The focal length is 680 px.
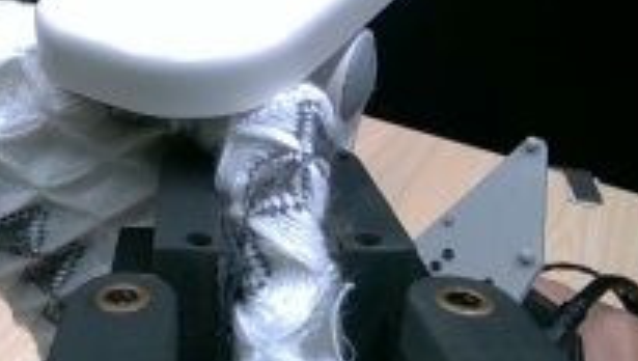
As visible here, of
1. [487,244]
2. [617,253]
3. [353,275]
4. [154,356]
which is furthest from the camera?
[617,253]

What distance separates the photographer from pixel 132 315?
0.07 meters

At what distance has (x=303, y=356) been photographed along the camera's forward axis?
79 millimetres

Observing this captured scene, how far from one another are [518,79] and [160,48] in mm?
1027

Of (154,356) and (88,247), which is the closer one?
(154,356)

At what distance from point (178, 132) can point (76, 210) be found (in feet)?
0.09

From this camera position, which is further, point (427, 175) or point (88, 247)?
point (427, 175)

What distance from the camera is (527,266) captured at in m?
0.27

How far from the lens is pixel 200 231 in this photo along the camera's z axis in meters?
0.08

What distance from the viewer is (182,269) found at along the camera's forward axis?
0.08 metres

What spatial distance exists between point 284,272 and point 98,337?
27mm

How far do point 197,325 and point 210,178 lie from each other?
2.3 cm

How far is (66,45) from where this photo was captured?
0.286 feet

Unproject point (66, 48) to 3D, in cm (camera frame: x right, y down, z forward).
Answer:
(-3.4, -1.8, 8.7)

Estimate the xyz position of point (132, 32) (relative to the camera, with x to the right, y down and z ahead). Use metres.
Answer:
(-0.025, -0.020, 0.087)

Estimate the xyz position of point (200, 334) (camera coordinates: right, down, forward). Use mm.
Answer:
(-14, 18, 80)

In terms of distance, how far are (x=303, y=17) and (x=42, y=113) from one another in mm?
45

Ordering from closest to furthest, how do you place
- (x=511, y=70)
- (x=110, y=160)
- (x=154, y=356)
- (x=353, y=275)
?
(x=154, y=356)
(x=353, y=275)
(x=110, y=160)
(x=511, y=70)

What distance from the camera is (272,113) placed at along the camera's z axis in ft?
0.32

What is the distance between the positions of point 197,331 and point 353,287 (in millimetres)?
20

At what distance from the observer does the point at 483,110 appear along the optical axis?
3.594 ft

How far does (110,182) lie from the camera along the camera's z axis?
113mm

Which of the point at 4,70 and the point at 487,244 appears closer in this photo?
the point at 4,70
